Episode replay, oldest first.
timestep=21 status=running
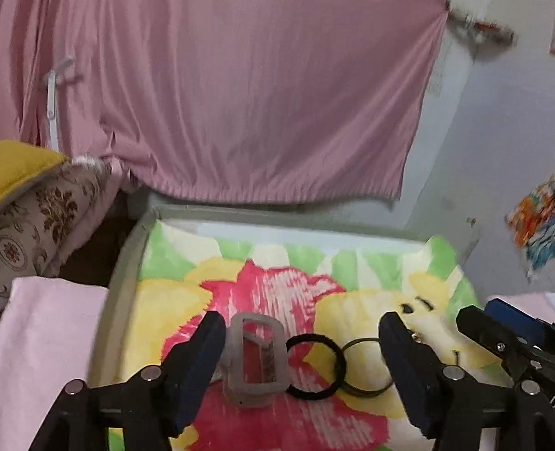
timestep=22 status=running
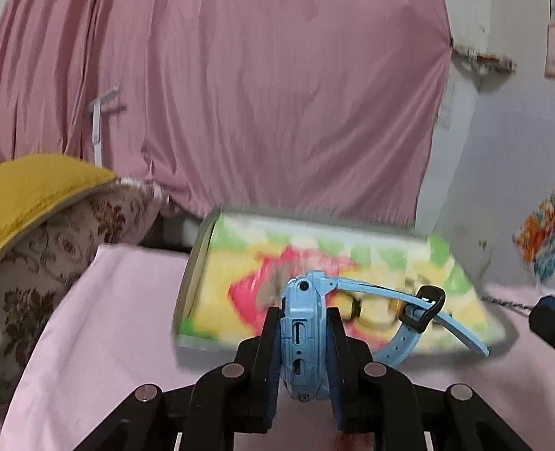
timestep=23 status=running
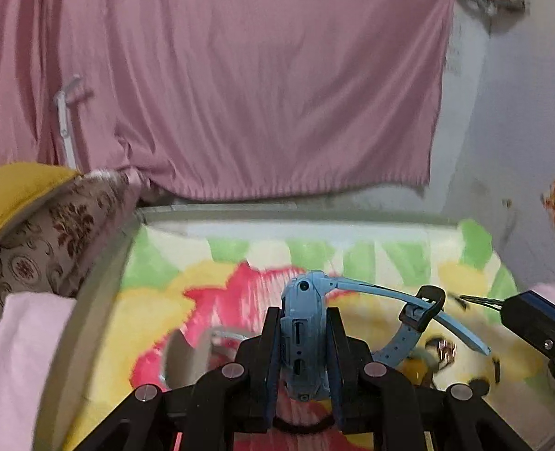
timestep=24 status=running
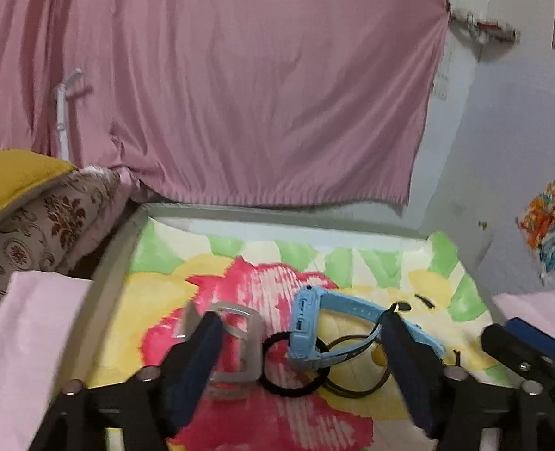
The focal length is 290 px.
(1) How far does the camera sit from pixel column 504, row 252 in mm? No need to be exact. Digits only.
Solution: 815
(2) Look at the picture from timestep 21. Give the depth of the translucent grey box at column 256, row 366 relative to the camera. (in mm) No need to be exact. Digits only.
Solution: 183
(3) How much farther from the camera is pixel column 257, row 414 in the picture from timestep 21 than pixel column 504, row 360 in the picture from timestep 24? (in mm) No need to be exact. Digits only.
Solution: 44
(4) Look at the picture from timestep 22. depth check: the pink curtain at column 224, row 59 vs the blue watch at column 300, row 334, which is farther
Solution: pink curtain
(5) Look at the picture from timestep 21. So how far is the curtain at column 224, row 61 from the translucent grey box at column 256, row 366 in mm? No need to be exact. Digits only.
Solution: 1032
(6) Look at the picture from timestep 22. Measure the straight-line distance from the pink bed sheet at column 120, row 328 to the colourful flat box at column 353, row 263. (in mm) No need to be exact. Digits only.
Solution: 286
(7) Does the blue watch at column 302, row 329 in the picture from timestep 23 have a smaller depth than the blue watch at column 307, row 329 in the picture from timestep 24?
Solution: yes
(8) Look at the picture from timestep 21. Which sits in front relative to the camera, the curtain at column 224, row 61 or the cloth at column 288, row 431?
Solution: cloth
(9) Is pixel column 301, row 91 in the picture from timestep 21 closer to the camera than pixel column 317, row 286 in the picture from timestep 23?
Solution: no
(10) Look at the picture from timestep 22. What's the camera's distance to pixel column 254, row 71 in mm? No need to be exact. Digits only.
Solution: 1052
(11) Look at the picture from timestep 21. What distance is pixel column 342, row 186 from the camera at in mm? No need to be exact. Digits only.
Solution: 1223
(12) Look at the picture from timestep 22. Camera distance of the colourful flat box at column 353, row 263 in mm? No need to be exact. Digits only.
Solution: 364
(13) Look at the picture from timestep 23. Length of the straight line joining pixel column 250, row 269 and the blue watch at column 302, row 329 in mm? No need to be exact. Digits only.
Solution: 139
